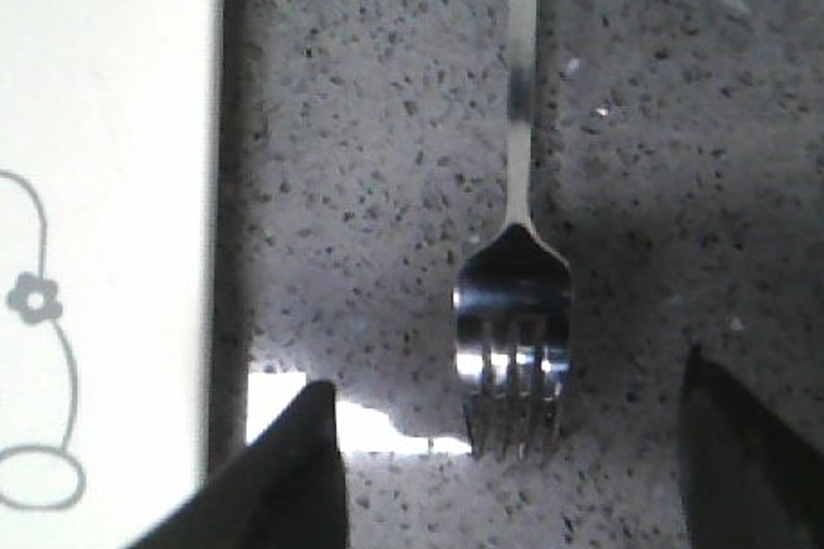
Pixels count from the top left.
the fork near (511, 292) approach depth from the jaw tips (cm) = 6.6
